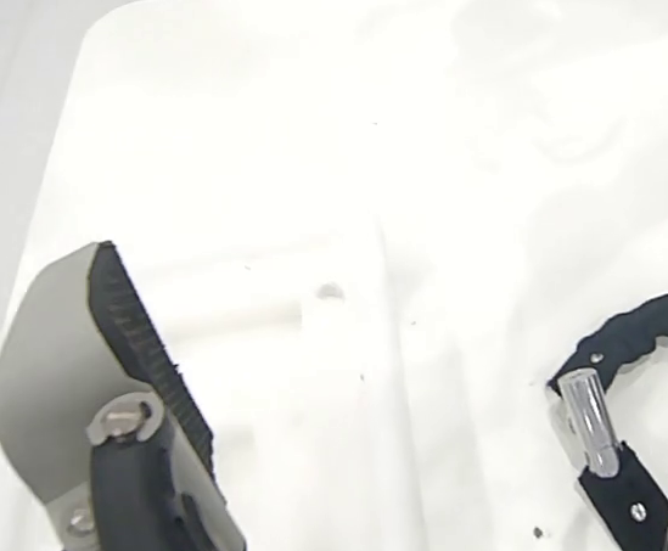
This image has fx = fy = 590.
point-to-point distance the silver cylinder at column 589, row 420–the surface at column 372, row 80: 328 millimeters
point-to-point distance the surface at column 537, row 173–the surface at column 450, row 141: 70 millimeters
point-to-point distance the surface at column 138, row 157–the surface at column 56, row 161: 68 millimeters
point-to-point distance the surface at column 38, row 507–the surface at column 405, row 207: 264 millimeters
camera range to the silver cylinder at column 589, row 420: 253 millimeters
